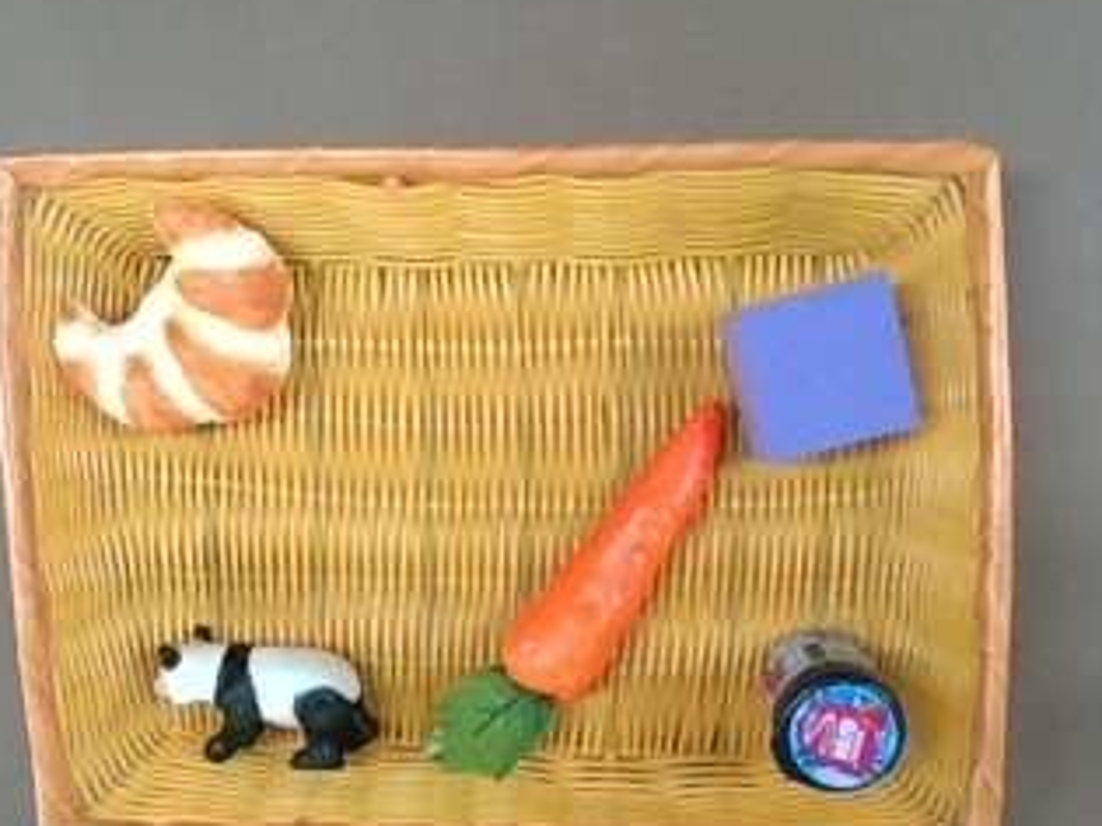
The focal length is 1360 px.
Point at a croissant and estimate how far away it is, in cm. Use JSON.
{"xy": [204, 351], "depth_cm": 54.9}
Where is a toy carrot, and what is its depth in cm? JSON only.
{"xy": [561, 642], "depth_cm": 56.2}
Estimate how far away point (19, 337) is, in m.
0.551
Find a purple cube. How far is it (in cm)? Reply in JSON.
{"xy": [816, 355], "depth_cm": 51.6}
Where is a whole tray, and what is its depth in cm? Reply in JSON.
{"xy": [505, 320], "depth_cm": 58.6}
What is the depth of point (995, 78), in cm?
56.2
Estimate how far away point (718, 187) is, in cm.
52.7
